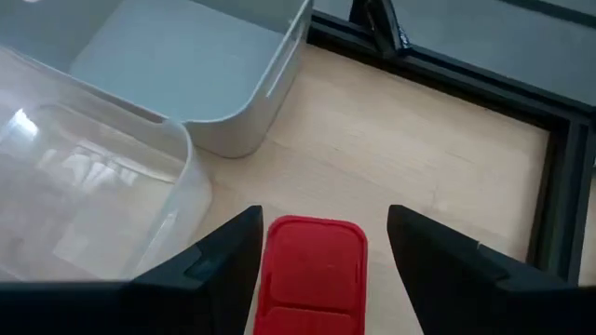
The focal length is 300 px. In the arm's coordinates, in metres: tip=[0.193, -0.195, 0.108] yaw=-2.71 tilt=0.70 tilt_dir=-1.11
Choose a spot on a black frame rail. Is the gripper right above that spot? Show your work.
Black frame rail: pixel (466, 88)
Where the gripper would land: (320, 232)
Offset right in the picture ≈ 0.124 m
Offset up in the picture ≈ 0.123 m
Picture right, in the arm's axes = (cos(yaw), sin(yaw)) = (cos(-2.71), sin(-2.71)) = (-0.908, -0.418)
Picture up, in the arm's axes = (-sin(yaw), cos(yaw)) = (0.418, -0.908)
Move = offset right × picture right + offset up × picture up = 0.124 × (-0.908, -0.418) + 0.123 × (0.418, -0.908) = (-0.061, -0.164) m
Goal = tip + move = (0.193, -0.195) + (-0.061, -0.164) = (0.132, -0.359) m
Distance to move = √((-0.061)² + (-0.164)²) = 0.175 m
Lined up (within 0.02 m)? 0.175 ≥ 0.02, so no
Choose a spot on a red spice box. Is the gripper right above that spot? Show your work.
Red spice box: pixel (312, 270)
Where the gripper would land: (320, 232)
Offset right in the picture ≈ -0.004 m
Offset up in the picture ≈ -0.017 m
Picture right, in the arm's axes = (cos(yaw), sin(yaw)) = (cos(-2.71), sin(-2.71)) = (-0.908, -0.418)
Picture up, in the arm's axes = (-sin(yaw), cos(yaw)) = (0.418, -0.908)
Move = offset right × picture right + offset up × picture up = -0.004 × (-0.908, -0.418) + (-0.017) × (0.418, -0.908) = (-0.003, 0.017) m
Goal = tip + move = (0.193, -0.195) + (-0.003, 0.017) = (0.190, -0.178) m
Distance to move = √((-0.003)² + 0.017²) = 0.017 m
Lined up (within 0.02 m)? 0.017 < 0.02, so yes
